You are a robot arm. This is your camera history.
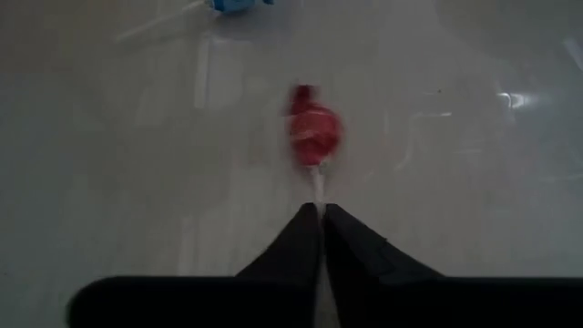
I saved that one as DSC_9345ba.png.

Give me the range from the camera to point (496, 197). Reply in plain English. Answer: By my estimate, point (496, 197) is 11.5 centimeters from the camera.
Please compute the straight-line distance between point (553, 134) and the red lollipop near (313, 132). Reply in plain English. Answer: The vector from point (553, 134) to the red lollipop near (313, 132) has a length of 10.9 centimeters.
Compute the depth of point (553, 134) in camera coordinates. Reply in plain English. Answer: Point (553, 134) sits 13.0 centimeters from the camera.
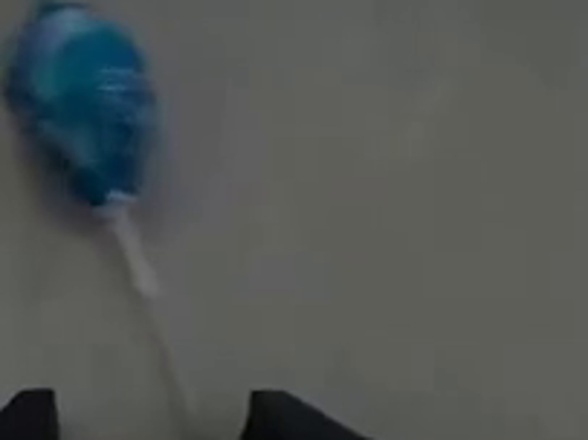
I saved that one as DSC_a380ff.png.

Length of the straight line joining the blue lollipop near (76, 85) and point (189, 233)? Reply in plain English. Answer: As the crow flies, the blue lollipop near (76, 85) to point (189, 233) is 2.3 centimeters.
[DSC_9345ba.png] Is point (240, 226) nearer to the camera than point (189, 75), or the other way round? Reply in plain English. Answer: Between point (240, 226) and point (189, 75), the nearer to the camera turns out to be point (240, 226).
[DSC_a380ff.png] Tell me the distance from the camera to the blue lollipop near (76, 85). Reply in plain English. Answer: The z-distance from the camera to the blue lollipop near (76, 85) is 10.6 centimeters.
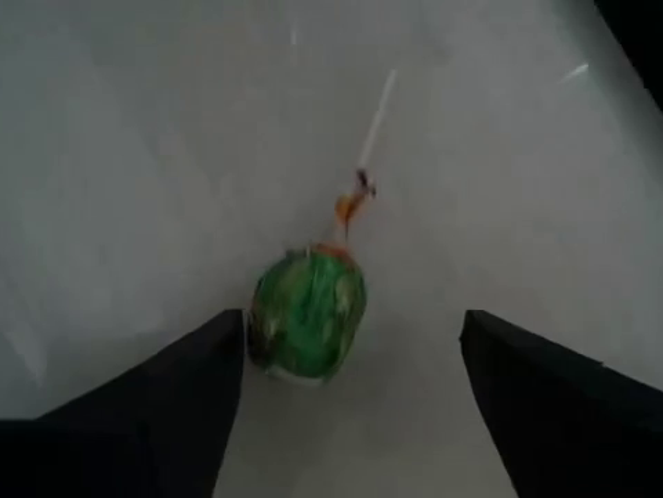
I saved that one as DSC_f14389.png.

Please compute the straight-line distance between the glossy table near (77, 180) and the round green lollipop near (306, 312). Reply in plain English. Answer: The distance from the glossy table near (77, 180) to the round green lollipop near (306, 312) is 6.8 centimeters.
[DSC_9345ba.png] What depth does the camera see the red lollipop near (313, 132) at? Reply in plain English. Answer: The red lollipop near (313, 132) sits 10.9 centimeters from the camera.
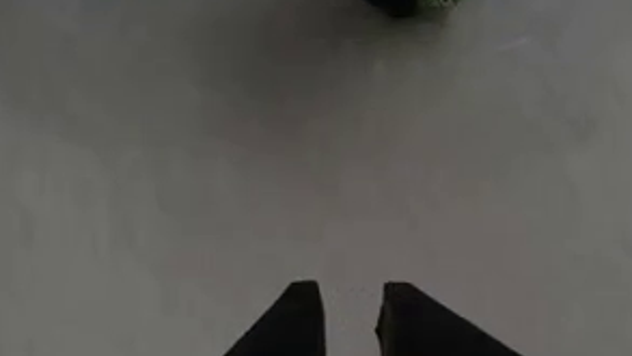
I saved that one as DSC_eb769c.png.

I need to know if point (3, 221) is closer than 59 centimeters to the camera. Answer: yep
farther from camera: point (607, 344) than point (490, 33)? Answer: nope
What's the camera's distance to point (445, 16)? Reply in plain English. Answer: The scene depth at point (445, 16) is 29.9 centimeters.
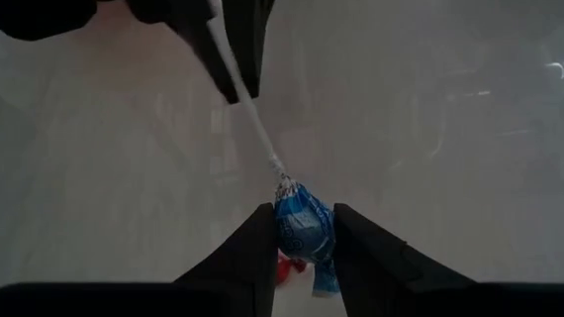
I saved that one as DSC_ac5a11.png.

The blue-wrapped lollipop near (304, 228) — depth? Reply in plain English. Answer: The range from the camera to the blue-wrapped lollipop near (304, 228) is 8.3 centimeters.
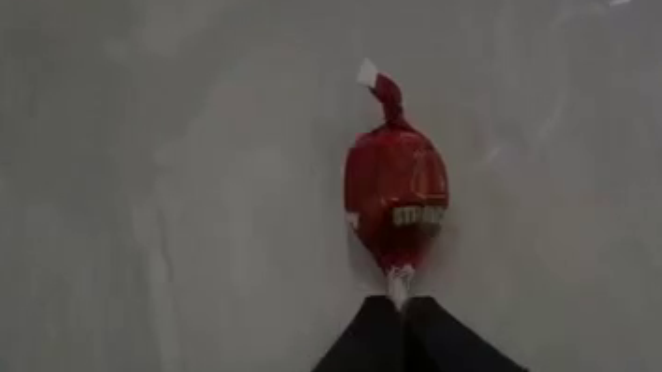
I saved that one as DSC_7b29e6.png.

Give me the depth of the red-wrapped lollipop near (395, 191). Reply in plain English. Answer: In this image, the depth of the red-wrapped lollipop near (395, 191) is roughly 10.3 centimeters.
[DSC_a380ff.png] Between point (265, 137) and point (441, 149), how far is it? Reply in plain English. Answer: The segment joining point (441, 149) and point (265, 137) has a length of 2.2 centimeters.
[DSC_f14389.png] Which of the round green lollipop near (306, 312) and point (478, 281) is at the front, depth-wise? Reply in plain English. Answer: Comparing how far the round green lollipop near (306, 312) and point (478, 281) are from the camera, the nearer is the round green lollipop near (306, 312).
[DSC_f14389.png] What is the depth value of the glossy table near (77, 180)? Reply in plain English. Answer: From where the picture was taken, the glossy table near (77, 180) is about 11.0 centimeters away.
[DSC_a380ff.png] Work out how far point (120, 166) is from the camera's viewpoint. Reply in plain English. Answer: The range from the camera to point (120, 166) is 11.1 centimeters.
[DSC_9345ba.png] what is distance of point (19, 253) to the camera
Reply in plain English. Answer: The z-distance from the camera to point (19, 253) is 9.9 centimeters.
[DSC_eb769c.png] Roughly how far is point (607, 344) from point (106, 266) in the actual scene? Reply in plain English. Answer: The estimated distance from point (106, 266) to point (607, 344) is 17.1 centimeters.
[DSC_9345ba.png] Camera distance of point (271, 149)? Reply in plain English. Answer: The depth of point (271, 149) is 12.0 centimeters.
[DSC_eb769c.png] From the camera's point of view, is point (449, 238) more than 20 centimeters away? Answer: yep
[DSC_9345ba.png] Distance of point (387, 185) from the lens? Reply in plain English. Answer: Point (387, 185) is at a depth of 11.5 centimeters.
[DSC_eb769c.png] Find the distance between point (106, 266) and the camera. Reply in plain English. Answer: Point (106, 266) appears at a camera distance of 23.7 centimeters.
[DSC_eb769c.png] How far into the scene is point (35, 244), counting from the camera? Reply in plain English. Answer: From the lens, point (35, 244) is about 23.9 centimeters away.
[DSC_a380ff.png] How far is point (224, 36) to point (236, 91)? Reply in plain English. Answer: In the real scene, point (224, 36) and point (236, 91) are separated by 0.8 centimeters, point to point.
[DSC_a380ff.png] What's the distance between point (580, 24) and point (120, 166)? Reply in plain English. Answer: Taking depth into account, point (580, 24) and point (120, 166) are 6.6 centimeters apart.
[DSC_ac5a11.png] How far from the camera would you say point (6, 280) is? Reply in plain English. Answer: Point (6, 280) is at a depth of 20.4 centimeters.
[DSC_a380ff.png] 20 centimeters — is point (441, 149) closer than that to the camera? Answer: yep
